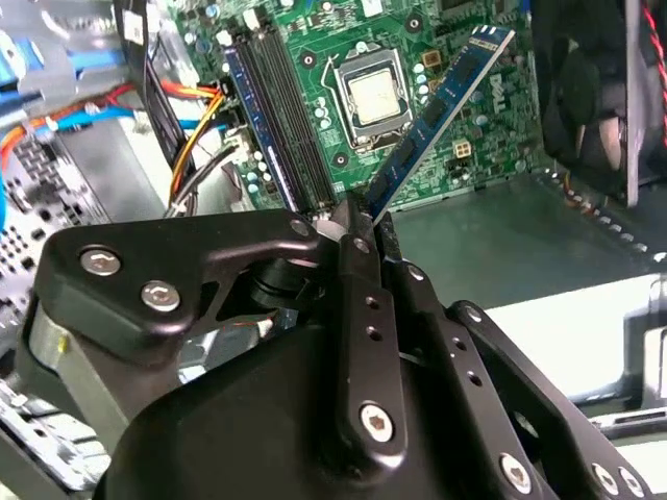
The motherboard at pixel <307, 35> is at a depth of 28.0 cm.
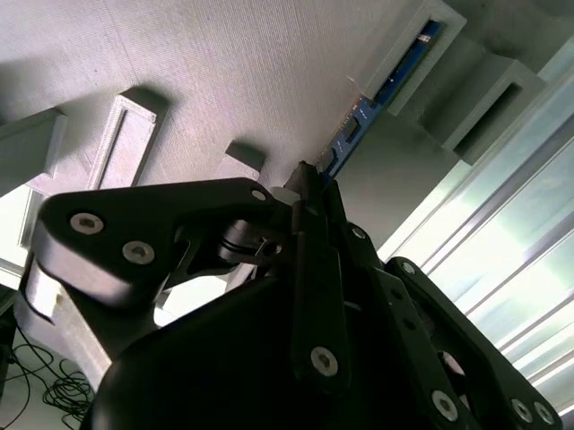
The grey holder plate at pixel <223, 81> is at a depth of 14.3 cm.
